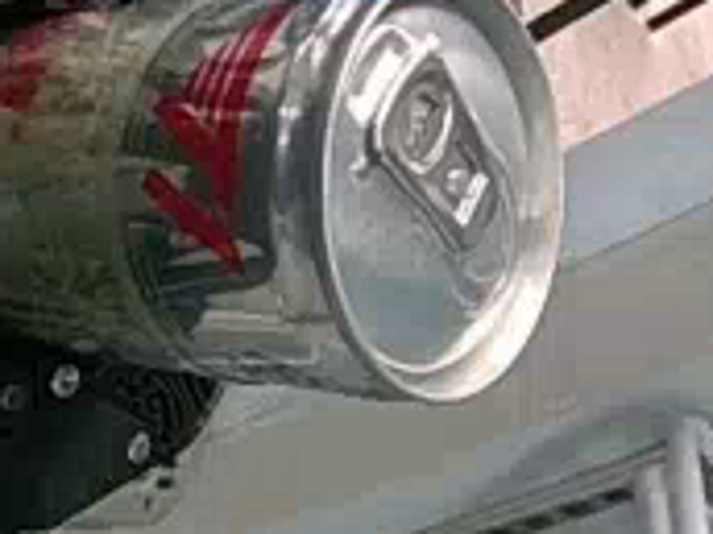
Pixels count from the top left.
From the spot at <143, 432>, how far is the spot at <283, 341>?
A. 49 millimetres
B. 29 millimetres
A
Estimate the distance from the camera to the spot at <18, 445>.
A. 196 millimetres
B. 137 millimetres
B
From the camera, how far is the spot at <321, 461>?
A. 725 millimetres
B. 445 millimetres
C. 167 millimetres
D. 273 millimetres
D
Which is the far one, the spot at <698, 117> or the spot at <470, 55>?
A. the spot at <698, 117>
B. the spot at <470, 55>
A
